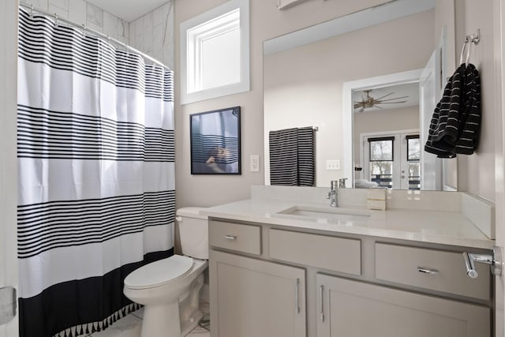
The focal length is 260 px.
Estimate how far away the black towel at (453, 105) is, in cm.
103.6
